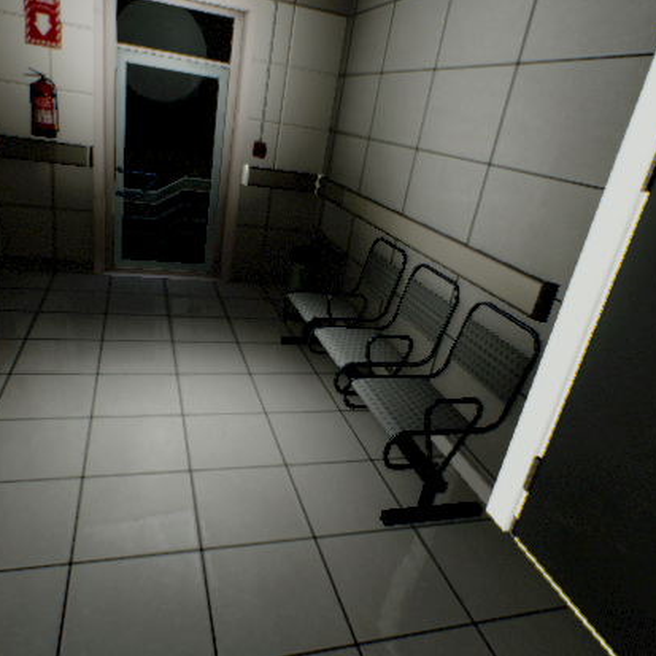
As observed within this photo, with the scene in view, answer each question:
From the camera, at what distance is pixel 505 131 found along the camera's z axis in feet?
8.77

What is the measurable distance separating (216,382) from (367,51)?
9.82ft

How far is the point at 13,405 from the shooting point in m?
2.71

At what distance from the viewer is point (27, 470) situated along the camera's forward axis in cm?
229

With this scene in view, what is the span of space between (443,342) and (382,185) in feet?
4.80

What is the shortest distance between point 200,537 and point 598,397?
5.65 feet

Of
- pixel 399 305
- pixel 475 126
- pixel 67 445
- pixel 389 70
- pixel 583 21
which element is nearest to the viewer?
pixel 583 21

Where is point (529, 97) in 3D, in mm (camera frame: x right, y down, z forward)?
(965, -1114, 2525)

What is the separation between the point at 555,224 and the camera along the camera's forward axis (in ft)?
7.74

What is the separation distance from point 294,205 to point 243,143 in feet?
2.62

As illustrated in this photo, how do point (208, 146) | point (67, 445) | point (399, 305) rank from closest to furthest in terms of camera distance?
point (67, 445) < point (399, 305) < point (208, 146)

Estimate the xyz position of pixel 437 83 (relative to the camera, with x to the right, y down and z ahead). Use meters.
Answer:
(0.68, -1.55, 3.26)

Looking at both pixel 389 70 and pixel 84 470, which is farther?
pixel 389 70

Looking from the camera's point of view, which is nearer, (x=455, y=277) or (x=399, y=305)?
(x=455, y=277)

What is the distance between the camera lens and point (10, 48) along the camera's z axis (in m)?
3.90

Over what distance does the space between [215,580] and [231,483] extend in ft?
1.85

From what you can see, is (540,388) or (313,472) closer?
(540,388)

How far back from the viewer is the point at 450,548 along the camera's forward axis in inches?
93.4

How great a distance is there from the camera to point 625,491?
6.47 feet

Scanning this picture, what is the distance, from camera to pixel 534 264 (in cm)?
247

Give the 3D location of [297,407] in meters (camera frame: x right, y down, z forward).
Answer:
(-0.20, 0.51, 3.25)

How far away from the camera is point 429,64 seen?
3356 mm

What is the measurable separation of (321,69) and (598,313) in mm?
3734
